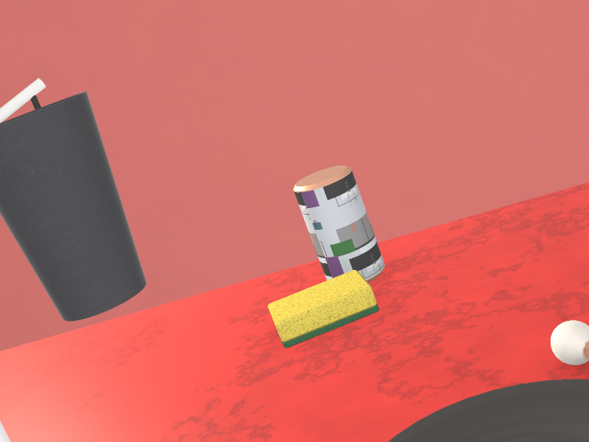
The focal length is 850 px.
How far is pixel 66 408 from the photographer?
874mm

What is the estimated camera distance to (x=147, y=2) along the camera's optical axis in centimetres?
122.2

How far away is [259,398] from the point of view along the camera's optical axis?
2.405 feet

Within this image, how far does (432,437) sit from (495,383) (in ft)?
0.285

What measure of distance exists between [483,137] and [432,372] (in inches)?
23.93

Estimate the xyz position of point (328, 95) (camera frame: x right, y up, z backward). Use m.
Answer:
(0.049, 0.180, -1.222)

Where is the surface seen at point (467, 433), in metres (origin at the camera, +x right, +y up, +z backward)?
(0.113, -0.138, -0.552)

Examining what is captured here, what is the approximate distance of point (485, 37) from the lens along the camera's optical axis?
1163mm

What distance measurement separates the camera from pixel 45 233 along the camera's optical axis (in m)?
0.433

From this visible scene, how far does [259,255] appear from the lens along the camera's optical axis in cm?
131.7

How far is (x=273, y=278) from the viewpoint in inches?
41.02

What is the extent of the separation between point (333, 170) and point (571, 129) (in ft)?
1.446

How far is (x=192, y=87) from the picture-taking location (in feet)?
4.103

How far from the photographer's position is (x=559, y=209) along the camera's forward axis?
3.012 feet

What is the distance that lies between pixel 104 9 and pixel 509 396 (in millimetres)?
897

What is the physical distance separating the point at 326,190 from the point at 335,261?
79mm

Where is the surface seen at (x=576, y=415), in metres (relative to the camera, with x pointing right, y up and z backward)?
(0.176, -0.121, -0.529)

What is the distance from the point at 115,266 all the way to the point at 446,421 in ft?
0.834
